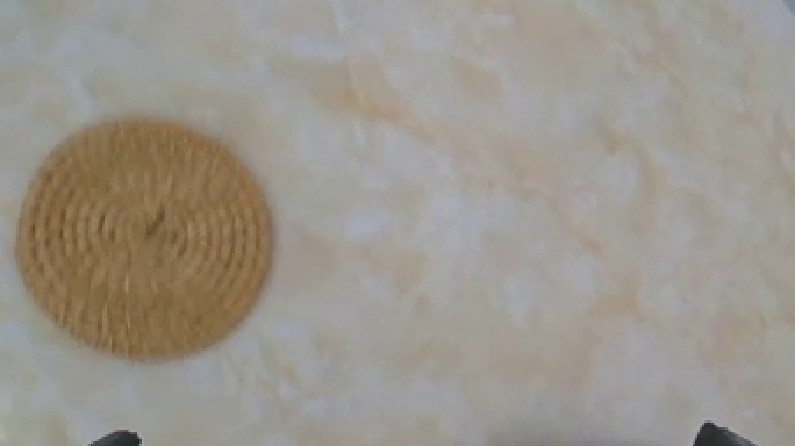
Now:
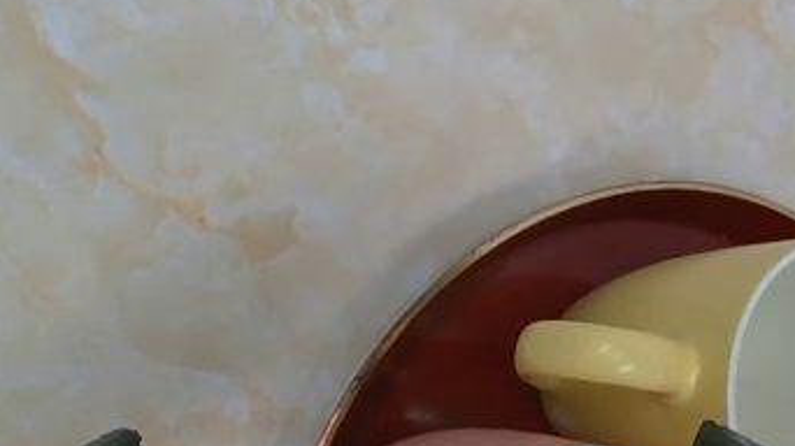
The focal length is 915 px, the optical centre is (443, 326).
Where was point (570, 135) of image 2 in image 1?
[481, 433]
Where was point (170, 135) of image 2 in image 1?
out of view
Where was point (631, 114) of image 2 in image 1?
[531, 406]
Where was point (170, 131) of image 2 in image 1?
out of view
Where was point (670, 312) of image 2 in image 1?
out of view
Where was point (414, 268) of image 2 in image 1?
out of view
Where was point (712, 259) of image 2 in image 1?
out of view
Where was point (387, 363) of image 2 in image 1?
out of view
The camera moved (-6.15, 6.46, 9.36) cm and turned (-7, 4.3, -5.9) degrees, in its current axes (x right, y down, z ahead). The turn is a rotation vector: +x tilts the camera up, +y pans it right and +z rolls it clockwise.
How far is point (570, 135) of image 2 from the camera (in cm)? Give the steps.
In image 1: (481, 433)
Lens distortion: small
Without the rotation = (481, 433) rotated by (7, -4.3, 5.9) degrees = (407, 321)
Shift in y = 321 - 135 = 186 px
Pixels from centre = 321 - 326 = -5 px
Depth = (focal length * move down - pixels from centre * move ahead) / shift = (915 * 6.46 - (-5) * 9.36) / 186 = (5910.9 - (-46.8)) / 186 = 5957.7 / 186 = 32.0 cm
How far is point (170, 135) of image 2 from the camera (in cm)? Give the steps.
In image 1: out of view, so can't triangulate
Depth ~ 26.1 cm
